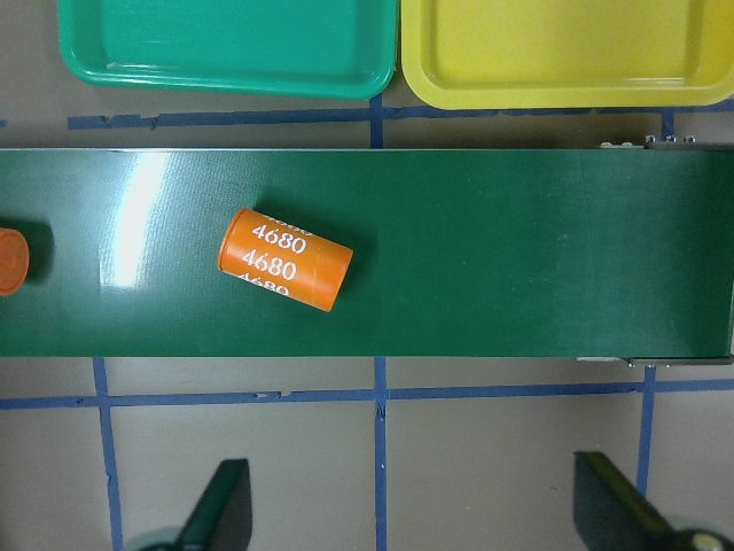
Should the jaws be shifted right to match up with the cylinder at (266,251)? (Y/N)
N
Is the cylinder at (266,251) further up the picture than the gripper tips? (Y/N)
Y
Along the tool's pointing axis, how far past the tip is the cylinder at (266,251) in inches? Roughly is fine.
8 in
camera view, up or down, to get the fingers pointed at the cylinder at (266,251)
up
